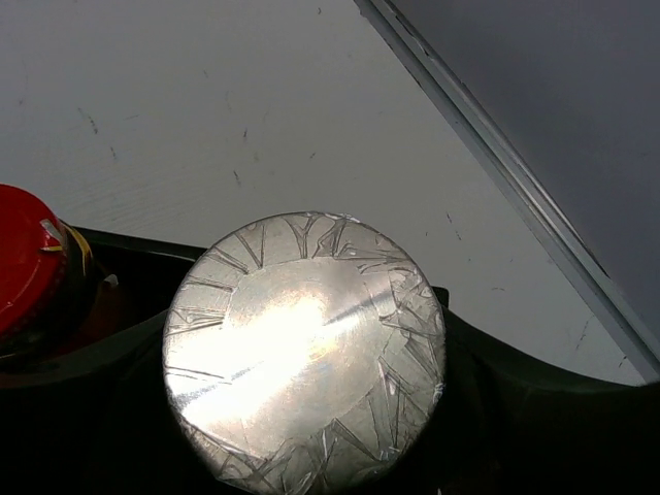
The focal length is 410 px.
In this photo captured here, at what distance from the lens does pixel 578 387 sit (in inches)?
2.43

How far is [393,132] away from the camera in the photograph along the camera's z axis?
1.140 feet

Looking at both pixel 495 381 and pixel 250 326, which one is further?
pixel 250 326

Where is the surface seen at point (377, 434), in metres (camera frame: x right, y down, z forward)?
(0.011, 0.040, 0.089)

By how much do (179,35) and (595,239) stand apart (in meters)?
0.427

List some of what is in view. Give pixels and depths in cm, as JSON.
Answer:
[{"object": "red-capped brown jar", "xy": [31, 259], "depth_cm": 14.0}, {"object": "silver-lidded jar", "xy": [304, 356], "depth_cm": 9.7}]

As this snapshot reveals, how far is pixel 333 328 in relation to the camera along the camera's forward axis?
100 millimetres

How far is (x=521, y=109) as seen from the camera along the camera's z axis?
14.75 inches

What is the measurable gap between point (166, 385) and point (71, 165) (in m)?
0.302

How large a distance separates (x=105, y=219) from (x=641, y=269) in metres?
0.425

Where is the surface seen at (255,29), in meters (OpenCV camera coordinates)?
(-0.073, -0.219, 0.391)

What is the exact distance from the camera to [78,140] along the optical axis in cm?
32.9

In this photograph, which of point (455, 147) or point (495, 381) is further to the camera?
point (455, 147)

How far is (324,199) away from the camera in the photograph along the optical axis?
317 mm

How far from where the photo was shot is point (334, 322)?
0.330ft

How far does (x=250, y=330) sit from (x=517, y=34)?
0.372m

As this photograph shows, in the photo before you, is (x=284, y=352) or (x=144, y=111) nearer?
(x=284, y=352)

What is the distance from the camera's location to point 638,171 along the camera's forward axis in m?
0.301
